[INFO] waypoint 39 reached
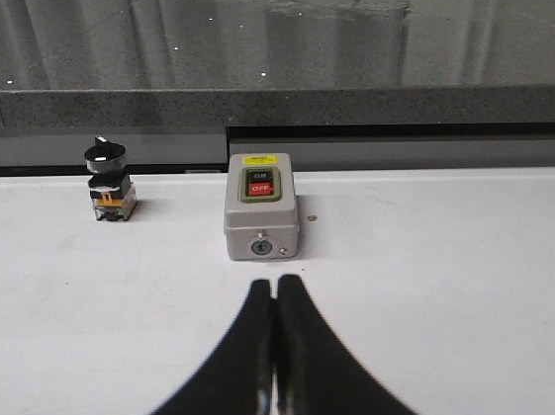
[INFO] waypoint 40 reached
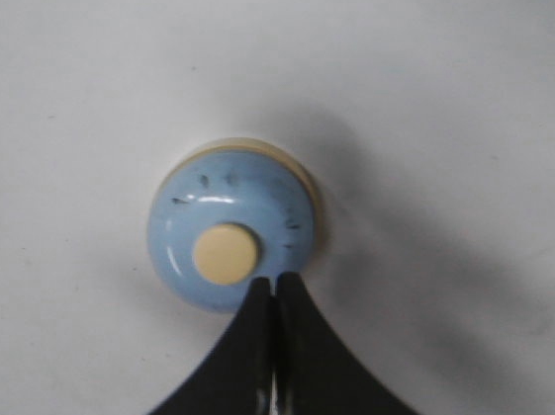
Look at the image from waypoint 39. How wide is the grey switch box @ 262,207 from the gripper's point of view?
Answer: 5.6 centimeters
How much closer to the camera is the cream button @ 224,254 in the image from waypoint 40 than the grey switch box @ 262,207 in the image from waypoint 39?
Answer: 22.7 centimeters
